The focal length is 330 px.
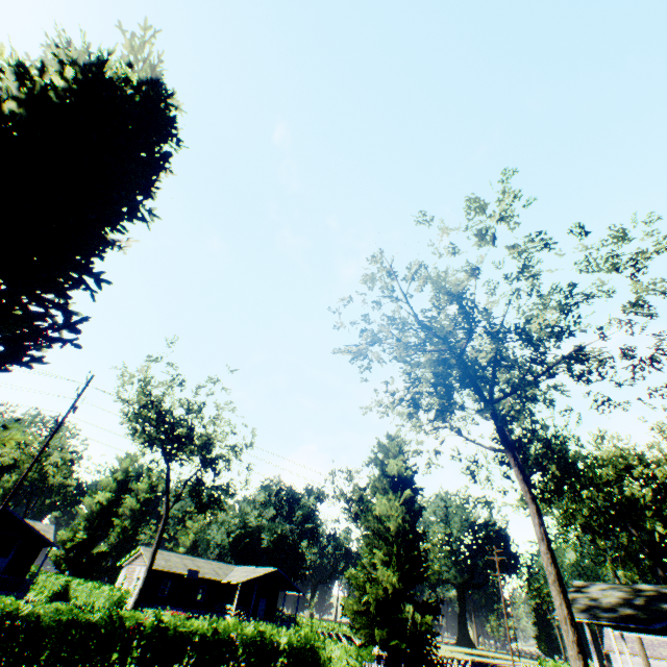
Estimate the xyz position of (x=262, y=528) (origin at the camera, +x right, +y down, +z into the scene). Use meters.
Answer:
(-13.94, 38.16, 65.12)

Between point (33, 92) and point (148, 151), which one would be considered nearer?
point (33, 92)

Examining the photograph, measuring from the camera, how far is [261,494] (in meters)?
72.7

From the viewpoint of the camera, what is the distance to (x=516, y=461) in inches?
671

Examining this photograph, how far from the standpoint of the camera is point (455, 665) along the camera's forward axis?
26750 mm

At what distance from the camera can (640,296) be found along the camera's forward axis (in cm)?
1614

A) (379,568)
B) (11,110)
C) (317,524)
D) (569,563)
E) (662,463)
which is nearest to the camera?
(11,110)

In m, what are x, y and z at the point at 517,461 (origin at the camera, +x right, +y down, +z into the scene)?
(9.40, 6.53, 17.05)

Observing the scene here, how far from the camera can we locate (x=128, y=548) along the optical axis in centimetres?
7038

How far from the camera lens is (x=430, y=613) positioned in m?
22.7

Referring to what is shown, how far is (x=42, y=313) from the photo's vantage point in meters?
8.47

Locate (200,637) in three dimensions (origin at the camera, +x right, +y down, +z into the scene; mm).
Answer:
(-5883, 13451, 14766)

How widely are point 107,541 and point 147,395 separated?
59.6 m

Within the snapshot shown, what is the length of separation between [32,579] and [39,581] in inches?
916

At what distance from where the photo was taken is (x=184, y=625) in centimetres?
1491

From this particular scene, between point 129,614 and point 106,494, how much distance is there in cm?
6784

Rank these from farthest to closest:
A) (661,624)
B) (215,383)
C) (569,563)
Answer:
(569,563) → (215,383) → (661,624)

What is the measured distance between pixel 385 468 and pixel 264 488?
51.9 m

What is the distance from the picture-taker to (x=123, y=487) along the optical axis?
7000cm

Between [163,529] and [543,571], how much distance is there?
293ft

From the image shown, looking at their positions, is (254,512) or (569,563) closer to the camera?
(254,512)

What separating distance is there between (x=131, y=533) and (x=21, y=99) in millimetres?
85256

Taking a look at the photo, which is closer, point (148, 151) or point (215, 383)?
point (148, 151)
